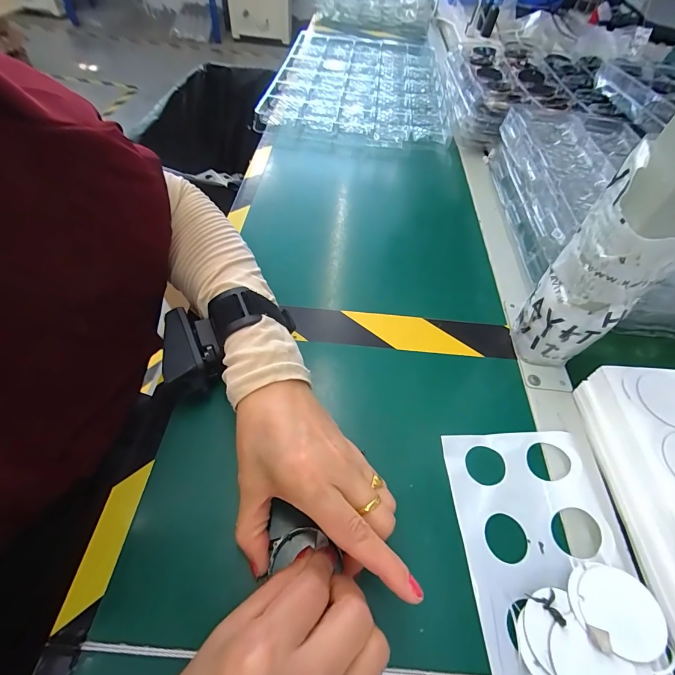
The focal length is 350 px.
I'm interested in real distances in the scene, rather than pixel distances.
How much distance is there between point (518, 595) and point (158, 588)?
0.701 feet

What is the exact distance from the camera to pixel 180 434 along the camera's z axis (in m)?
0.252

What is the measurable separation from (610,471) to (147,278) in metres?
0.375

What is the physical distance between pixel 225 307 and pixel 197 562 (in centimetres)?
16.5

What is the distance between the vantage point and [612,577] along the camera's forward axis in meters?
0.204

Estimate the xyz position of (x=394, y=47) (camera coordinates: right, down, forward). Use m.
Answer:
(0.121, -0.615, 0.748)

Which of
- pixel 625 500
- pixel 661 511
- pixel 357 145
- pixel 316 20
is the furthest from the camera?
pixel 316 20

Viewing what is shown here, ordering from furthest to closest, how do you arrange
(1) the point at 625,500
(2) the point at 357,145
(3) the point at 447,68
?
1. (3) the point at 447,68
2. (2) the point at 357,145
3. (1) the point at 625,500

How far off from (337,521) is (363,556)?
20mm

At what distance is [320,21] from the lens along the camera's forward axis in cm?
90.8

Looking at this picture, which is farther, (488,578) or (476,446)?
(476,446)

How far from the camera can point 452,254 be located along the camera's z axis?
565mm

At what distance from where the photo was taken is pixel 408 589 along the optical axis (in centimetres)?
16.8

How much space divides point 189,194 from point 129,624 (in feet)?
0.982

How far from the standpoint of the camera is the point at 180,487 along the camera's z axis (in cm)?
24.0

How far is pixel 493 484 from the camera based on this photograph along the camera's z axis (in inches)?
9.82

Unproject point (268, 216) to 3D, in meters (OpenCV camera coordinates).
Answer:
(-0.138, -0.240, 0.699)

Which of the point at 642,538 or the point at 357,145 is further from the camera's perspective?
the point at 357,145

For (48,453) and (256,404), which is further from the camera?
(48,453)

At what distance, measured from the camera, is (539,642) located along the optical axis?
189 mm

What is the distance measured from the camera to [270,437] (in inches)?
8.03

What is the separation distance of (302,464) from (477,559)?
0.438 feet

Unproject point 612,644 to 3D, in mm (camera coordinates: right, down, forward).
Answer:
(145, 162, 186)
